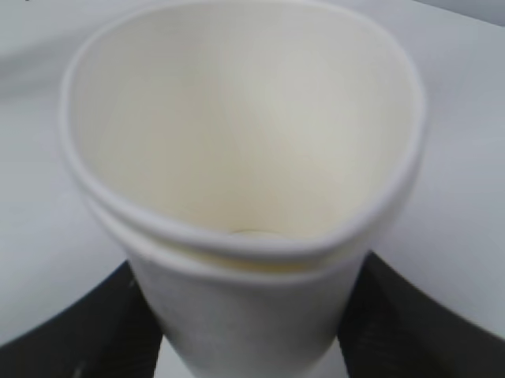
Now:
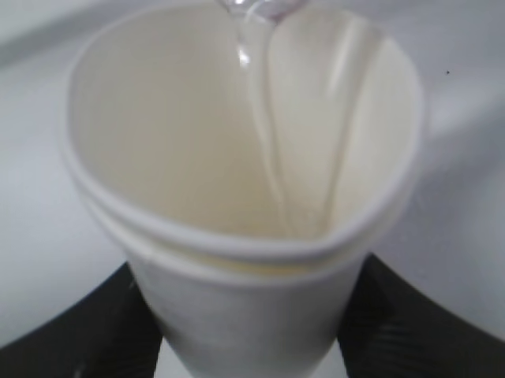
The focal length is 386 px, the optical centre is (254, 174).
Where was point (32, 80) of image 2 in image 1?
out of view
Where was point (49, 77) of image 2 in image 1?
out of view
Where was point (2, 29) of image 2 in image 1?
out of view
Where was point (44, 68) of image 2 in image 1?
out of view
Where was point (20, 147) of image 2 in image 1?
out of view
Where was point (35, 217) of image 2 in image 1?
out of view
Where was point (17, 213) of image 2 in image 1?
out of view
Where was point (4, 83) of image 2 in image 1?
out of view
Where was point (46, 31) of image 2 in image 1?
out of view
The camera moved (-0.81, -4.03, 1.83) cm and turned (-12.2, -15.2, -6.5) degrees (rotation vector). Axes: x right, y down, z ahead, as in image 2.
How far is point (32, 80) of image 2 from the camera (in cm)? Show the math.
In image 1: out of view, so can't triangulate
Depth by eye ≈ 34.3 cm
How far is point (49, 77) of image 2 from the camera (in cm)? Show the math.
In image 1: out of view, so can't triangulate
Depth by eye ≈ 33.9 cm
